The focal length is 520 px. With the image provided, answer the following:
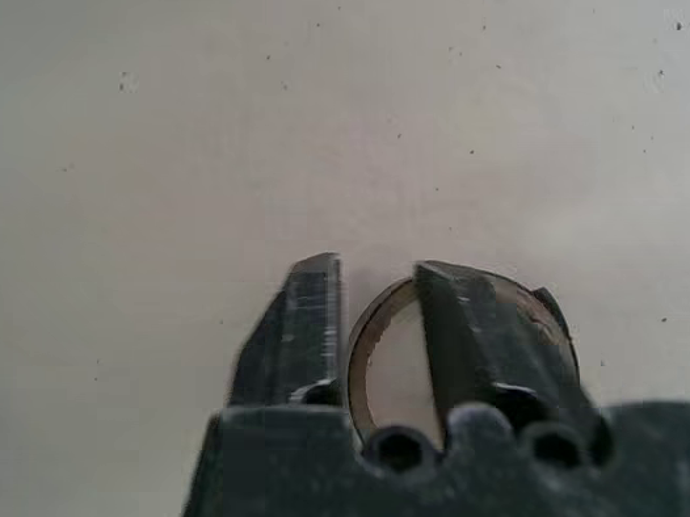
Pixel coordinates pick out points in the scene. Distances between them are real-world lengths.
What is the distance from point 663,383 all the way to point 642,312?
0.76 inches

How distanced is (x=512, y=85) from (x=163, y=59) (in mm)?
92

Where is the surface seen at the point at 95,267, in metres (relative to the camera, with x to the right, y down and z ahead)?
(-0.062, 0.002, 0.128)

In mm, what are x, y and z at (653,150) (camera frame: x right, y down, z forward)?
(84, -30, 140)

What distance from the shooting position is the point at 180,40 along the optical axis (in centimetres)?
13.2

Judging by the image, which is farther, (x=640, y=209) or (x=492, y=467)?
(x=640, y=209)

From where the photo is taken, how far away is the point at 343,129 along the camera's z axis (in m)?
0.135

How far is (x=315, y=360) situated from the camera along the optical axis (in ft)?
0.230

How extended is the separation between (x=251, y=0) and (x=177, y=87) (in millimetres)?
30

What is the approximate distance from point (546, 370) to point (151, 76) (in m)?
0.116

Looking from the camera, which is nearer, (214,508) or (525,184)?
(214,508)

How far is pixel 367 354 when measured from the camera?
0.445ft

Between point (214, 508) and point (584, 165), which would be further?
point (584, 165)

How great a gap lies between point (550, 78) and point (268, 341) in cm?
11.1

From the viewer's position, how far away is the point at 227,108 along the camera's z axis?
0.133 meters

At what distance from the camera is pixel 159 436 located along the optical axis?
0.414ft

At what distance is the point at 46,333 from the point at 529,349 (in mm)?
112

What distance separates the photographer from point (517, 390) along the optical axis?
67 millimetres

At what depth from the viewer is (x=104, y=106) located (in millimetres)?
130

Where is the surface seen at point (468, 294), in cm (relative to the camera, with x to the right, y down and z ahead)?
(2.0, 0.6, 8.4)

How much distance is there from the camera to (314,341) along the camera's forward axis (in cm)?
7.3
